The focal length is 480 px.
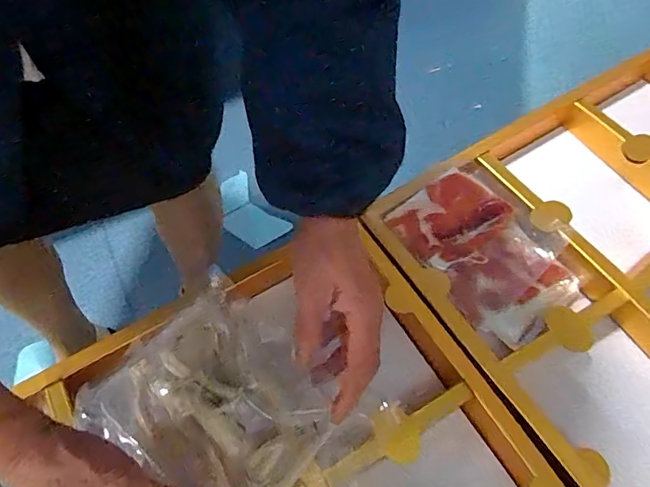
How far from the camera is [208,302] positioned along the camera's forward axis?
0.422 m

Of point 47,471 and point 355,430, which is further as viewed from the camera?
point 355,430

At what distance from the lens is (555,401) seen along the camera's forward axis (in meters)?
0.452

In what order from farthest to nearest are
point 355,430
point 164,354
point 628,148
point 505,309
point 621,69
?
point 621,69 → point 628,148 → point 505,309 → point 164,354 → point 355,430

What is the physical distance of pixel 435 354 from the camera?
42.5 centimetres

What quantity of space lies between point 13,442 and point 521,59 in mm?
1568

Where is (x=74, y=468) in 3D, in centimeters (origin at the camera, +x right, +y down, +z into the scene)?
(-14.1, 12.6, 27.0)

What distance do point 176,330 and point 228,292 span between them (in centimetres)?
5.3

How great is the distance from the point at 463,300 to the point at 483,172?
0.481 feet

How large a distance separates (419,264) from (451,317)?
0.189ft

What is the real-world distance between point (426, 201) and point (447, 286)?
9.0 centimetres

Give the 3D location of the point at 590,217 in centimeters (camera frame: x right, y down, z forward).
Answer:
(31.2, -3.0, 57.3)

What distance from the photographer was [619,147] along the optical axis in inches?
21.26

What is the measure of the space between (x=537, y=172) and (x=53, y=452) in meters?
0.584

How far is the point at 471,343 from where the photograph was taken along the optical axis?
1.380 feet

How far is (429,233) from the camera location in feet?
1.556

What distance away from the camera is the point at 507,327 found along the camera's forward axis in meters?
0.456

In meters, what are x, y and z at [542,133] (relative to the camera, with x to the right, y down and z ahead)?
(0.279, -0.141, 0.625)

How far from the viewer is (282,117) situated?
346 millimetres

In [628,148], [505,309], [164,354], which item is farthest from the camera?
[628,148]

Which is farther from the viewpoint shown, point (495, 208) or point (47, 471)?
point (495, 208)

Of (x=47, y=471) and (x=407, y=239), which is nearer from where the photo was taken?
(x=47, y=471)

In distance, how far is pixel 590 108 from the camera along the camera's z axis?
56.1 cm
